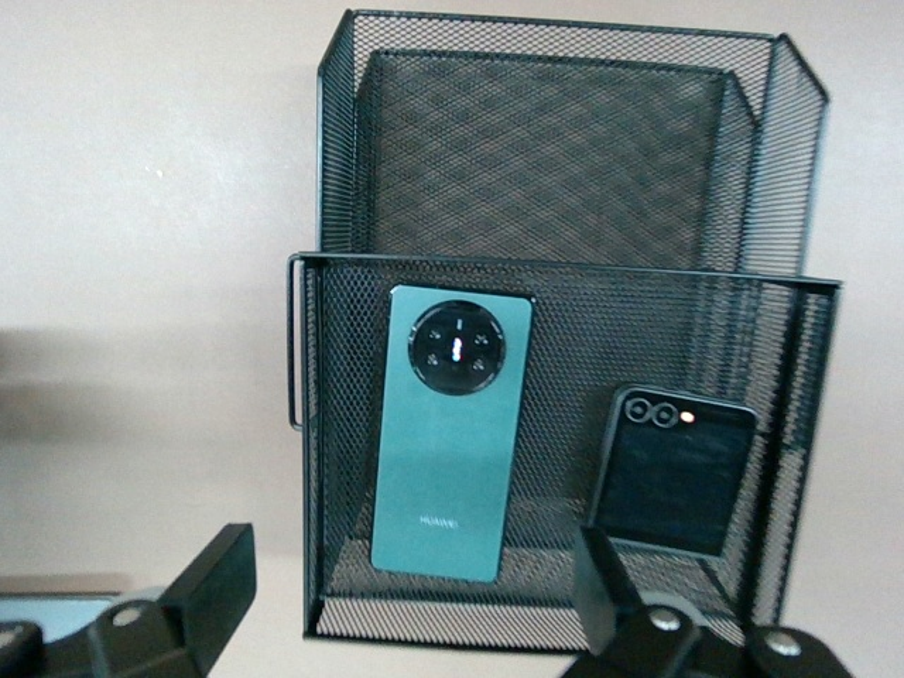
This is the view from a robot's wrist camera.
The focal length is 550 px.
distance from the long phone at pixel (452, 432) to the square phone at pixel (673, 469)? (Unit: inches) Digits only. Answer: 4.4
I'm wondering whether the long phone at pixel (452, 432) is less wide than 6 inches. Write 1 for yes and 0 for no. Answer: 1
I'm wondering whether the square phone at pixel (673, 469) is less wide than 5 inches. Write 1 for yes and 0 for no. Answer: 1
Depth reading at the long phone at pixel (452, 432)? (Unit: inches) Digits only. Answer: 10.7
